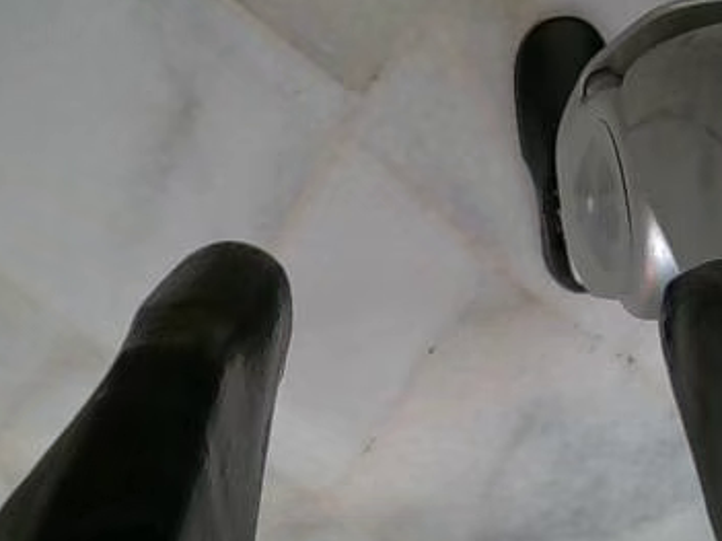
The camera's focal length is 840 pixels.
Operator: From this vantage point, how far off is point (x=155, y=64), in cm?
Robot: Its depth is about 59.9 cm.
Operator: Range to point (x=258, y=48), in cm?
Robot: It's roughly 58.5 cm from the lens.
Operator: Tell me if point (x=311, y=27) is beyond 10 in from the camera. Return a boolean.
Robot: true
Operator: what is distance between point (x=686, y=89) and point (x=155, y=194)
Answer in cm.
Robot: It's about 48.4 cm.
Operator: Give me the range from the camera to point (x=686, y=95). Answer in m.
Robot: Its depth is about 0.194 m.
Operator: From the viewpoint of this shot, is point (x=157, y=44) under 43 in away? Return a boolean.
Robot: true
